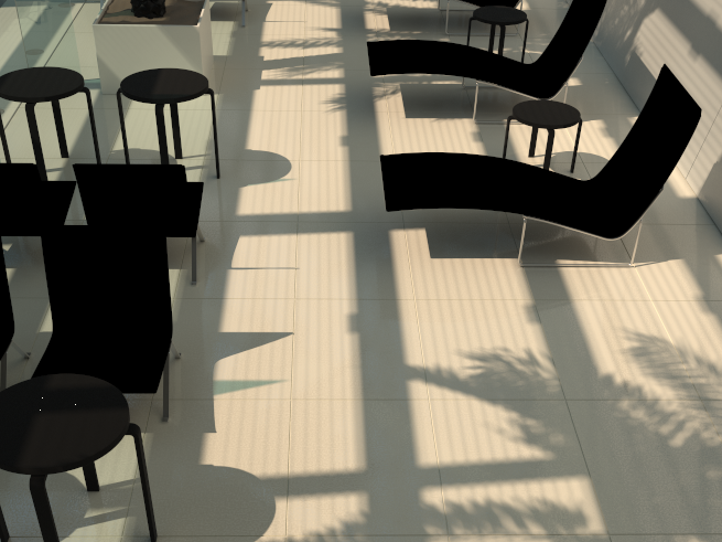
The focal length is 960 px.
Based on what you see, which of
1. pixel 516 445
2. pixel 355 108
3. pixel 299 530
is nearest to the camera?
pixel 299 530

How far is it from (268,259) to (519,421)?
2.42 meters

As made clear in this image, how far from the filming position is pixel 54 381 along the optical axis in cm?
448

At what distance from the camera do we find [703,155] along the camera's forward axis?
8251 millimetres

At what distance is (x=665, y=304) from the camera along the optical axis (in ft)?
22.0

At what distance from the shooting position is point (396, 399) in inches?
224

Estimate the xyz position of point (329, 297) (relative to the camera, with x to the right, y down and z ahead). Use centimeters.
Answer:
(-22, 18, 668)

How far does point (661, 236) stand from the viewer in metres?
7.57

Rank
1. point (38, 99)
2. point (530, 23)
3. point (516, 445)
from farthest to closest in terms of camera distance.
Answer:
point (530, 23), point (38, 99), point (516, 445)

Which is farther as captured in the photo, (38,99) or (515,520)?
(38,99)

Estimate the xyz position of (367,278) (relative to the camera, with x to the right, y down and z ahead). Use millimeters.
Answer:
(47, 60, 6910)

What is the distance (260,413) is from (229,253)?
6.31 ft

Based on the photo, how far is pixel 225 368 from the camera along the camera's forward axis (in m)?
5.92

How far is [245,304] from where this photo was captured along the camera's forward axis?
6.57m

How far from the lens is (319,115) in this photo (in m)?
9.52

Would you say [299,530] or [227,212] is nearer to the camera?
[299,530]

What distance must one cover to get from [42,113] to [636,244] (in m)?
5.62

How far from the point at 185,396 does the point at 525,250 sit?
2951mm

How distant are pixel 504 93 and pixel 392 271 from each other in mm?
3772

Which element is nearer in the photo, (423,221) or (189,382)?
(189,382)

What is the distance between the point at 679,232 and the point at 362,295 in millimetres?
2660

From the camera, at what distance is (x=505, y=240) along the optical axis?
7460 mm

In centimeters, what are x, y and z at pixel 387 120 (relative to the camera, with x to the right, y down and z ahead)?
(25, -137, 945)
